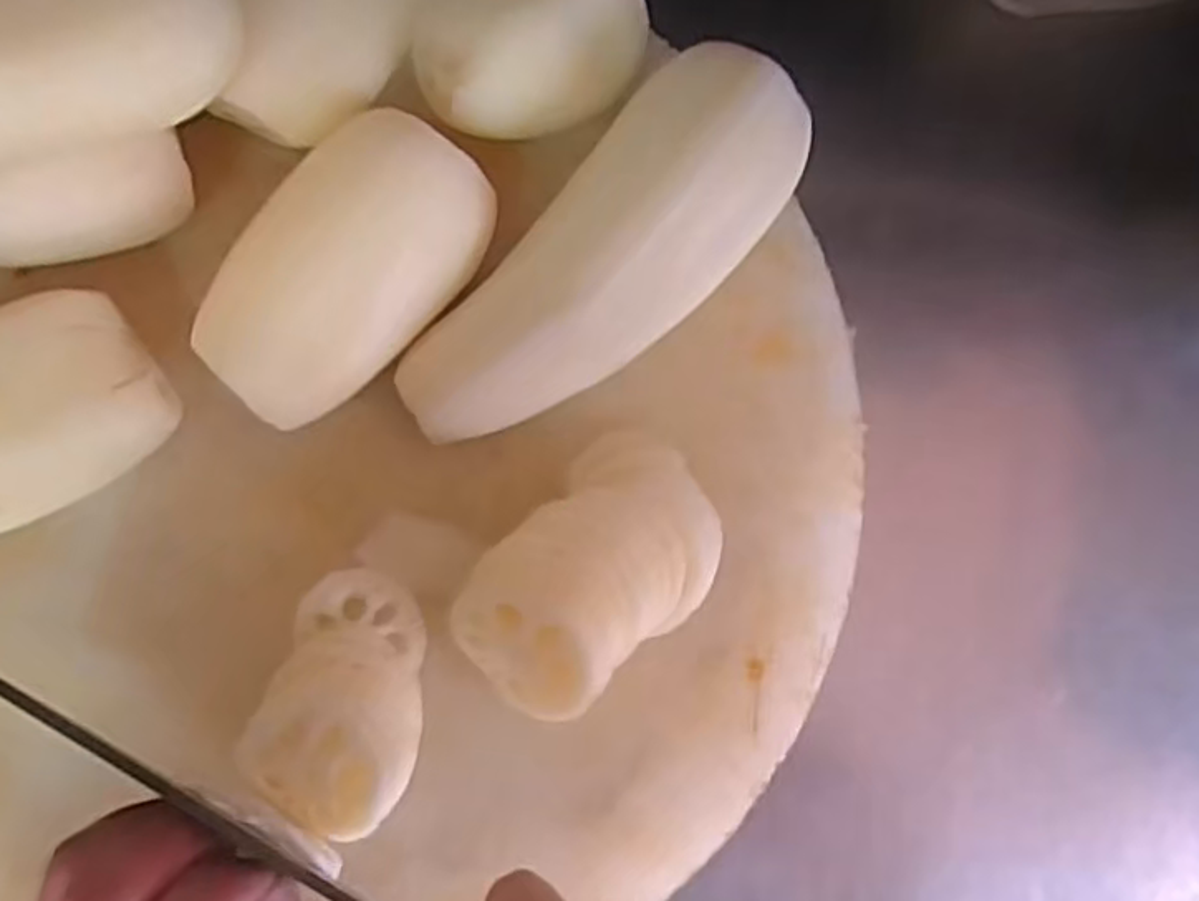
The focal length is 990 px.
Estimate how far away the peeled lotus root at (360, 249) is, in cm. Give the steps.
Edge pixels: (459, 148), (223, 384)
Physical span: about 12.8 cm
Span in pixels = sqrt((459 - 223)^2 + (384 - 148)^2) = 334 px
Depth = focal length * physical span / span in pixels = 990 * 12.8 / 334 = 37.9 cm
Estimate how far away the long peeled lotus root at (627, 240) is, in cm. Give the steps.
Edge pixels: (768, 57), (431, 441)
Physical span: about 20.5 cm
Span in pixels = sqrt((768 - 431)^2 + (441 - 57)^2) = 511 px
Depth = focal length * physical span / span in pixels = 990 * 20.5 / 511 = 39.7 cm
